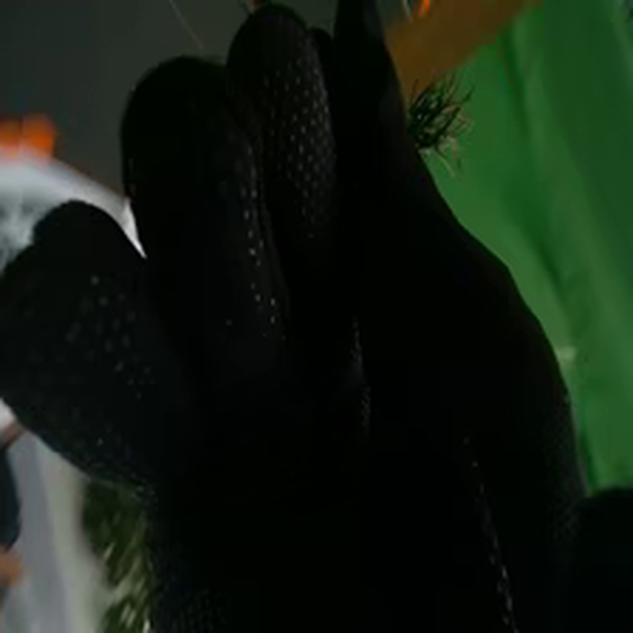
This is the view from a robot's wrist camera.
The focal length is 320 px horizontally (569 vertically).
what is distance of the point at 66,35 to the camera 6.4 in
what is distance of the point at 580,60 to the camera 42.3 in
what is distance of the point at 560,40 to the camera 43.0 in
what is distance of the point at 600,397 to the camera 41.7 in
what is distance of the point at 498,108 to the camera 45.1 in
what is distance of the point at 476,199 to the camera 46.1 in
